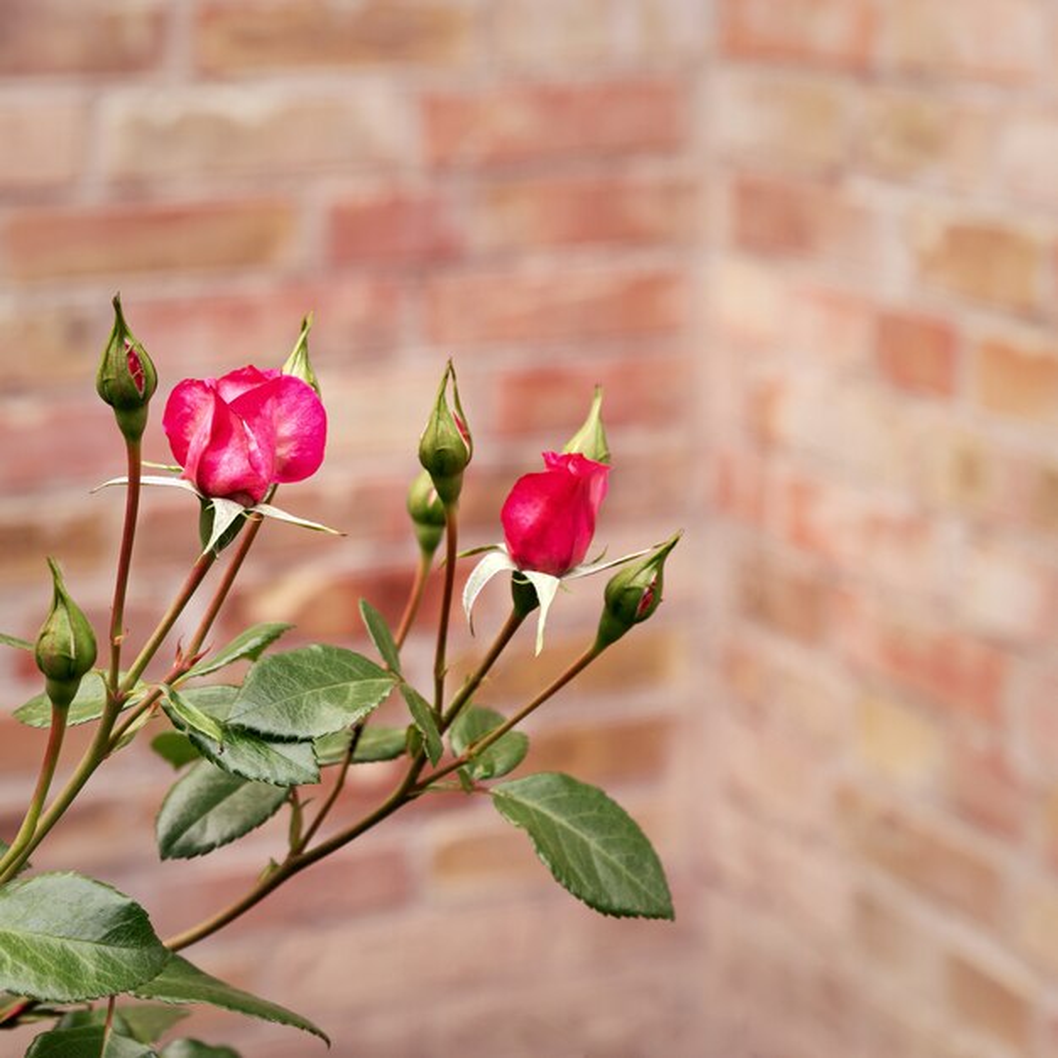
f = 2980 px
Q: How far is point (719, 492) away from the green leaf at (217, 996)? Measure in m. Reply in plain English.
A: In the real scene, point (719, 492) and the green leaf at (217, 996) are separated by 1.33m, point to point.
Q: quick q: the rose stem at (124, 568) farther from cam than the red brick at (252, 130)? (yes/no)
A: no
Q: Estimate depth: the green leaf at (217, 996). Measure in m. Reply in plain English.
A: The green leaf at (217, 996) is at a depth of 0.83m.
